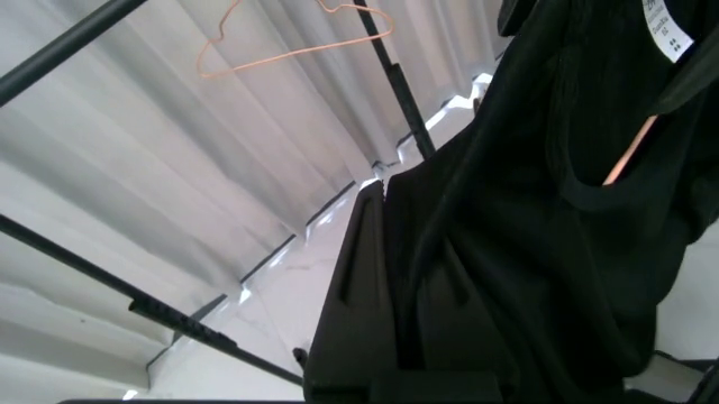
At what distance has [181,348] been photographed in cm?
159.8

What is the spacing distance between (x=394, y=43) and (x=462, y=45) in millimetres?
366

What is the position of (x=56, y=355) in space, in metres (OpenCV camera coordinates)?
(-1.079, 0.545, 1.290)

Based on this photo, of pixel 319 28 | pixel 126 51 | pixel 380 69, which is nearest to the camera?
pixel 126 51

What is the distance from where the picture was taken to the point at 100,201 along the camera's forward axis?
118.8cm

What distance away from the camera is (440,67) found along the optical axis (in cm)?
165.1

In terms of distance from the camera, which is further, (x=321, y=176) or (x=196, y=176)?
(x=321, y=176)

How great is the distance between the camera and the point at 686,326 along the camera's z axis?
2.940 ft

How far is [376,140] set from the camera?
1.609 meters

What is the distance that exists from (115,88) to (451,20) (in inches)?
50.26

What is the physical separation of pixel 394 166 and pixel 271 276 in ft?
2.453

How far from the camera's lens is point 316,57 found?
1320 millimetres

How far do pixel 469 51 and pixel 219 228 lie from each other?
4.477 feet

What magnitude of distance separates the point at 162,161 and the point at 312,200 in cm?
64.4

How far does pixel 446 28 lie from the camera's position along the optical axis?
1515 millimetres

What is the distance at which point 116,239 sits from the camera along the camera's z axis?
124.9 centimetres

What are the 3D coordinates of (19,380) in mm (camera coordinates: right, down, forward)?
(-1145, 602, 1223)

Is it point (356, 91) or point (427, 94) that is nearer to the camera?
point (356, 91)

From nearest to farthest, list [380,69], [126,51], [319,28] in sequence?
[126,51] < [319,28] < [380,69]

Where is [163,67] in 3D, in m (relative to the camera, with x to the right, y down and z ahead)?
(-0.602, -0.419, 1.119)

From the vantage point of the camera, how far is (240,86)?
128.5cm

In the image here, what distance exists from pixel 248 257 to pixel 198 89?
30.08 inches

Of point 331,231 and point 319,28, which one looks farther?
point 331,231
